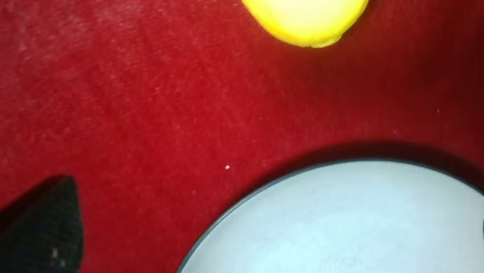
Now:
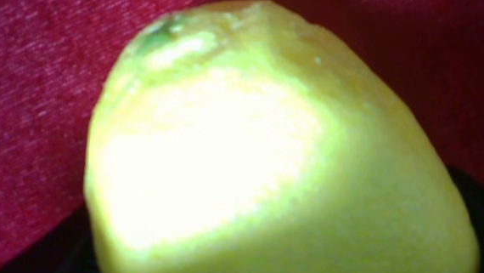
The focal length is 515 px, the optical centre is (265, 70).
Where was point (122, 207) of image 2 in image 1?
out of view
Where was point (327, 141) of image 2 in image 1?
out of view
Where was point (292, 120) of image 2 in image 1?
out of view
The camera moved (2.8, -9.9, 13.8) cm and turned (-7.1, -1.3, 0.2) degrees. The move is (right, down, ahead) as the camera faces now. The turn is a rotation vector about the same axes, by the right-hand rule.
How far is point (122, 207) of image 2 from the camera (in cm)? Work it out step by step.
Same point in image 1: out of view, so can't triangulate
Depth by eye ~ 7.2 cm
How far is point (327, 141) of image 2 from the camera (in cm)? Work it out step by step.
Same point in image 1: out of view, so can't triangulate
Depth by eye ~ 7.3 cm
